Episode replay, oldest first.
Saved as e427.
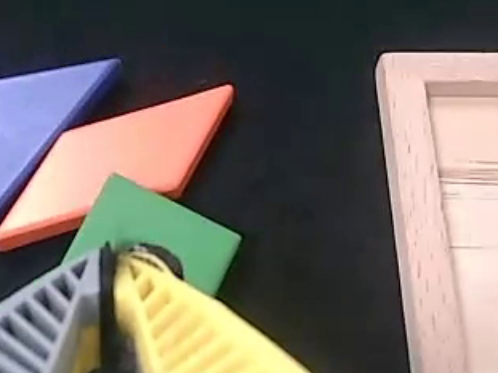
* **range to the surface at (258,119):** 7.8 in
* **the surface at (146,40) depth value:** 8.0 in
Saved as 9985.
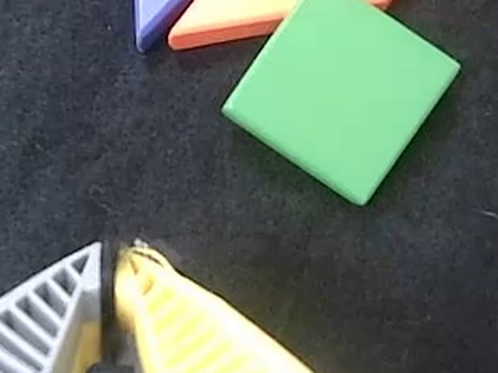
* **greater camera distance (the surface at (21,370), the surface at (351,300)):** the surface at (351,300)
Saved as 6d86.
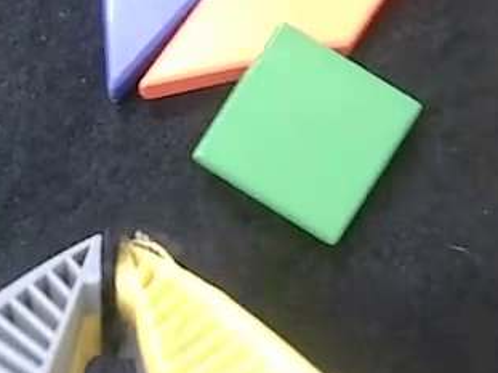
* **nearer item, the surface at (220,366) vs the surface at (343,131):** the surface at (220,366)
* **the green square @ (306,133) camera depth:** 6.1 in
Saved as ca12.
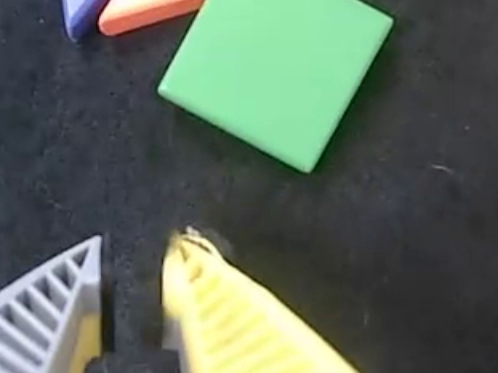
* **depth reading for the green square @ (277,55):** 5.7 in
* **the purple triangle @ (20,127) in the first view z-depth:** 7.1 in
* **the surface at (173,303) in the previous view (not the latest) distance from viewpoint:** 4.7 in
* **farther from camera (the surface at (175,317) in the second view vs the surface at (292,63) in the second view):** the surface at (292,63) in the second view
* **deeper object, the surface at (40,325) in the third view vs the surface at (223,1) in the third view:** the surface at (223,1) in the third view
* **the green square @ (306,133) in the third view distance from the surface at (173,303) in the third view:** 2.1 in
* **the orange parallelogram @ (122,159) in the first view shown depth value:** 7.1 in
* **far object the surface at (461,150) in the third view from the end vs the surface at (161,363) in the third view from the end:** the surface at (461,150) in the third view from the end
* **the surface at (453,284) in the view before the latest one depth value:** 6.4 in
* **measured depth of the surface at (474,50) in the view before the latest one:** 6.8 in
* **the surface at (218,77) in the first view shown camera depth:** 8.0 in
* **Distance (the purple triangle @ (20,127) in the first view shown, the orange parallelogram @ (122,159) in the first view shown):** 1.1 in
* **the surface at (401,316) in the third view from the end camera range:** 6.2 in
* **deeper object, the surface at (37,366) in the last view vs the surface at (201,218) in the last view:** the surface at (201,218) in the last view
